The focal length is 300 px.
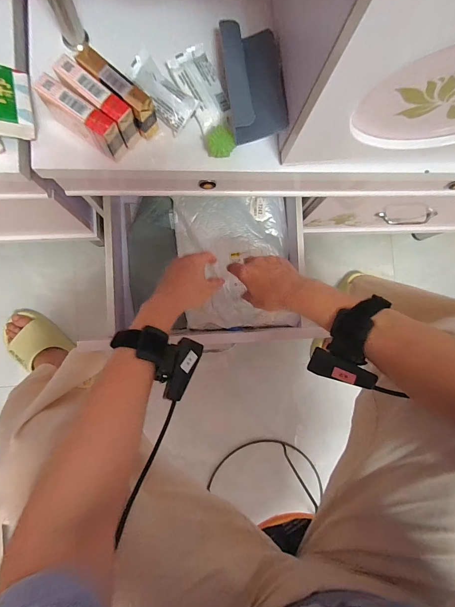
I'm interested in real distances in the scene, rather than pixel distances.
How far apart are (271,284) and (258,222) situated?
0.25 metres

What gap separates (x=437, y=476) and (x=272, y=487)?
50.6cm

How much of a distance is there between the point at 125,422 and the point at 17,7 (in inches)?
19.81

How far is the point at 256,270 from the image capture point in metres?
0.39

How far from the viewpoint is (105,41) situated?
1.229 ft

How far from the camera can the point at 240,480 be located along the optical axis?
0.73 metres

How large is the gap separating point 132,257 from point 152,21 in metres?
0.34

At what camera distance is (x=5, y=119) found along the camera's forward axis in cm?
31.7

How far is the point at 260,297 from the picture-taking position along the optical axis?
1.271 feet

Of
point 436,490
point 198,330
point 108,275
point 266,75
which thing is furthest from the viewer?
point 198,330

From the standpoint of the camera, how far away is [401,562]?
326mm

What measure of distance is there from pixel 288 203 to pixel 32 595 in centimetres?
61.2

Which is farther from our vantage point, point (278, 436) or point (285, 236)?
point (278, 436)

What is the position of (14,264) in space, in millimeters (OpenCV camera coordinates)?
(-522, -96, 731)

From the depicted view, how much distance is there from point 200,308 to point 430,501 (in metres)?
0.42

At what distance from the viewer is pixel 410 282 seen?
88.6 cm

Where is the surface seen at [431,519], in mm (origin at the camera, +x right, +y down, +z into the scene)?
(219, 233, 314)

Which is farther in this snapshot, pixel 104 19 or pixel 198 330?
pixel 198 330

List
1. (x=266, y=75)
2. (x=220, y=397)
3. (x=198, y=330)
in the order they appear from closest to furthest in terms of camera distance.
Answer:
(x=266, y=75)
(x=198, y=330)
(x=220, y=397)

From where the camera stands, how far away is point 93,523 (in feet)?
0.68

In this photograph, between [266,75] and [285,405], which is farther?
[285,405]

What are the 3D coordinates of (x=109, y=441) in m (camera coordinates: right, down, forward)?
(-0.100, 0.116, 0.248)

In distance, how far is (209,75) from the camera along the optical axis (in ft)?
1.18
